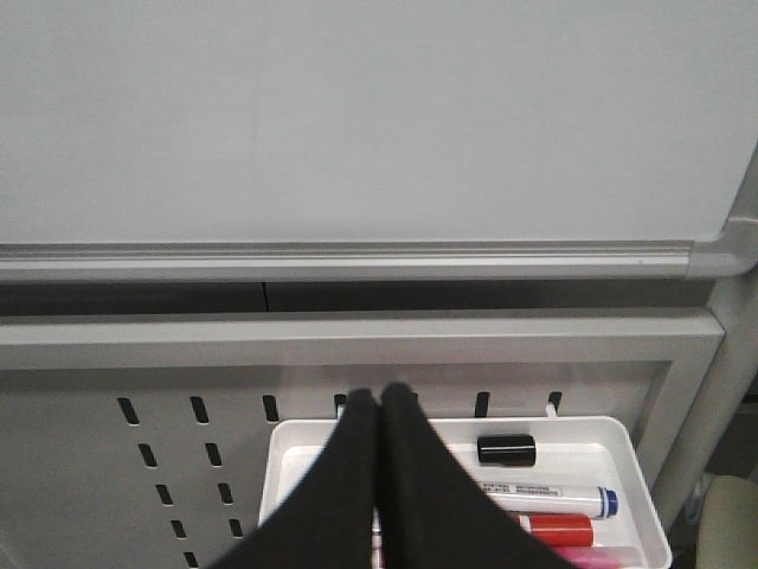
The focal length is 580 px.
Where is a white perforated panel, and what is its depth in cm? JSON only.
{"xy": [95, 474], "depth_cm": 41.2}
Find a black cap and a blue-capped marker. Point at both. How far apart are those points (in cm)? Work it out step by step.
Black cap: at (506, 449), depth: about 37.6 cm
Blue-capped marker: at (558, 496), depth: about 36.1 cm
Difference in the image plane: about 3.7 cm
Depth difference = 37.6 - 36.1 = 1.5 cm
Total distance = sqrt(difference in the image plane^2 + depth difference^2) = sqrt(3.7^2 + 1.5^2) = 4.0 cm
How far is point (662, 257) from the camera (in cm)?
32.0
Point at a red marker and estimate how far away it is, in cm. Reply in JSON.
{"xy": [558, 529], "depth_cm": 34.4}
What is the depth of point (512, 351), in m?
0.337
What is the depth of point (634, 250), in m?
0.322
